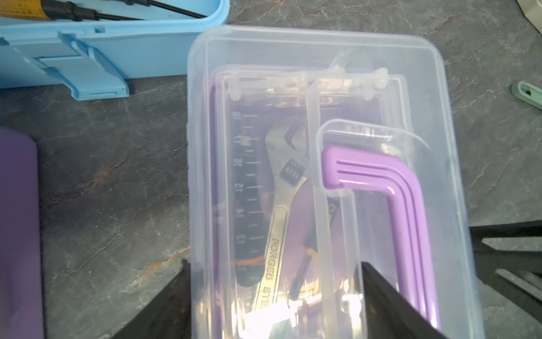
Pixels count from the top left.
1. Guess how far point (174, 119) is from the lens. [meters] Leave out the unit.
0.204
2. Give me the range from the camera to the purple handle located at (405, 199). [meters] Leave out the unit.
0.094
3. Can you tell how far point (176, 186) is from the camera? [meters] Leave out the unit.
0.197
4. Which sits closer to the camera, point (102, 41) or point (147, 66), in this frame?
point (102, 41)
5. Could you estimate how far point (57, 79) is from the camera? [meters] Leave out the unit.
0.187
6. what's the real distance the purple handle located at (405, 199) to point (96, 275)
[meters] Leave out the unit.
0.261
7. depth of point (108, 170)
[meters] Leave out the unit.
0.190
